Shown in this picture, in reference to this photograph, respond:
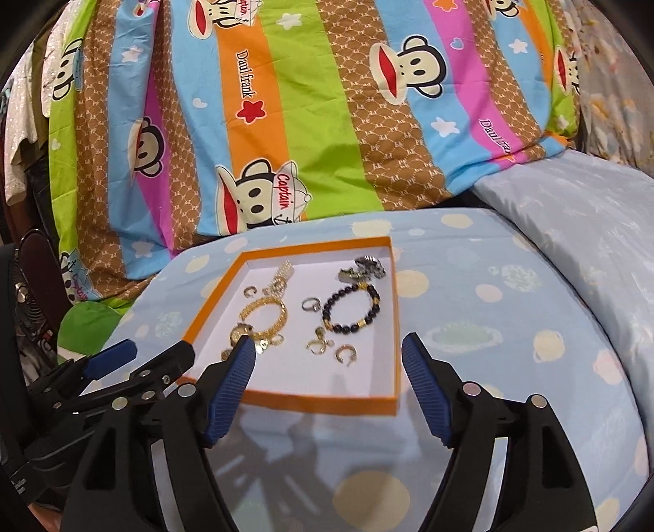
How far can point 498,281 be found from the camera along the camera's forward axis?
0.233m

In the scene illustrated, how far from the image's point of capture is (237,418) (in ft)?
0.582

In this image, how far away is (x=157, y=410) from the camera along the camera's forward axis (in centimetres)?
6.4

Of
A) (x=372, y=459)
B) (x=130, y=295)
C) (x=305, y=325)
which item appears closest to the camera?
(x=372, y=459)

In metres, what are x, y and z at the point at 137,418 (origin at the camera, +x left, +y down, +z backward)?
(0.068, 0.051, -0.060)

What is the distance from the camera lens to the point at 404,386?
0.175 meters

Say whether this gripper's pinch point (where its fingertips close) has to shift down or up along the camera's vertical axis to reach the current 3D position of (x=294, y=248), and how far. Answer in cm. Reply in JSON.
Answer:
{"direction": "up", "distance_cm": 7.1}

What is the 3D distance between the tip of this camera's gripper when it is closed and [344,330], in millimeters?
102

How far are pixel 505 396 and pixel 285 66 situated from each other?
69.5 centimetres

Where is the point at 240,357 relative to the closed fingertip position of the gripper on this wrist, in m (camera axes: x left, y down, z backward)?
(0.037, -0.003, 0.034)

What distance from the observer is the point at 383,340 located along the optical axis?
21.5 cm

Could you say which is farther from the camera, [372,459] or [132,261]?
[132,261]

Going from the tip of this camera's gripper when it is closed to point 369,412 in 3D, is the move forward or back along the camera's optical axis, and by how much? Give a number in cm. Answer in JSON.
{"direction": "forward", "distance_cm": 2.7}

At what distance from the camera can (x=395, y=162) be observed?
468mm

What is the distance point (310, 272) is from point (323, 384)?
0.523 ft

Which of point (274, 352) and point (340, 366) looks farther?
point (274, 352)

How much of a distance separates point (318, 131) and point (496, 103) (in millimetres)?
478

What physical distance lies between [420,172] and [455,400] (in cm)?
43.9

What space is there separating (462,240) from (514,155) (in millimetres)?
339

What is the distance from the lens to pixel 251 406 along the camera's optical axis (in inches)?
7.22

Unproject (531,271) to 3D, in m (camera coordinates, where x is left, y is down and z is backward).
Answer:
(-0.240, -0.005, -0.229)

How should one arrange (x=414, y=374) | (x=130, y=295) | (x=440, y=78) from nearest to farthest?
(x=414, y=374) → (x=440, y=78) → (x=130, y=295)

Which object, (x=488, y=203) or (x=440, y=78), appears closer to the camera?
(x=488, y=203)

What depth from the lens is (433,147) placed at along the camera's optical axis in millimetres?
447

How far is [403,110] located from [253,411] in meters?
0.598

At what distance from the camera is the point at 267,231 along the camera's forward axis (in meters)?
0.459

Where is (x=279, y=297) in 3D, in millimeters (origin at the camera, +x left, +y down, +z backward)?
(57, 26, -292)
